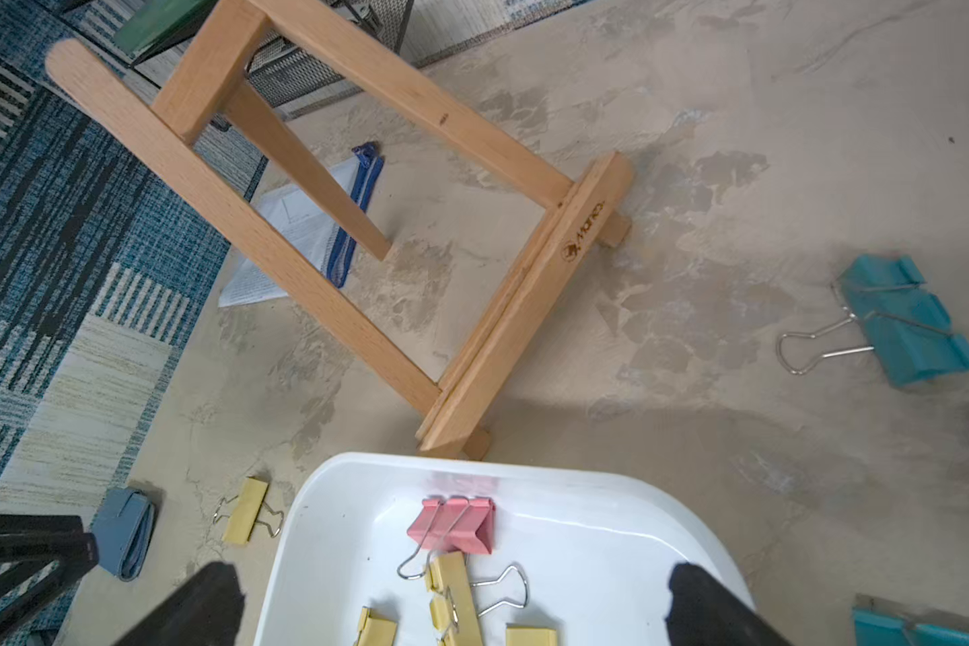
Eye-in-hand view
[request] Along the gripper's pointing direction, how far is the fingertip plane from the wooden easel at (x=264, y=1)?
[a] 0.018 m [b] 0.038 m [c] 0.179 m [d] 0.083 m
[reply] [c] 0.179 m
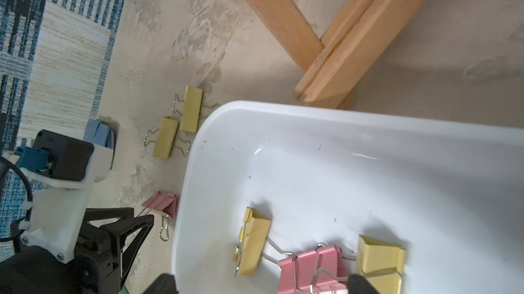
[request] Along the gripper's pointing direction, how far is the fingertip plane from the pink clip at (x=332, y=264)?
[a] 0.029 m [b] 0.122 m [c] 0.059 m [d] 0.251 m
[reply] [c] 0.059 m
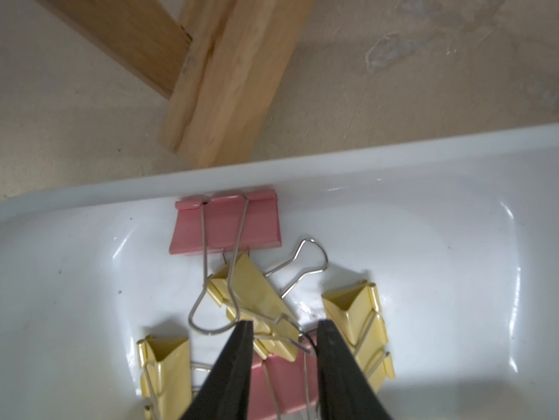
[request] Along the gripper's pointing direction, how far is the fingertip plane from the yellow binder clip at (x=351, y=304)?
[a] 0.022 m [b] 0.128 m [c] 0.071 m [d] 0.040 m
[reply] [a] 0.022 m
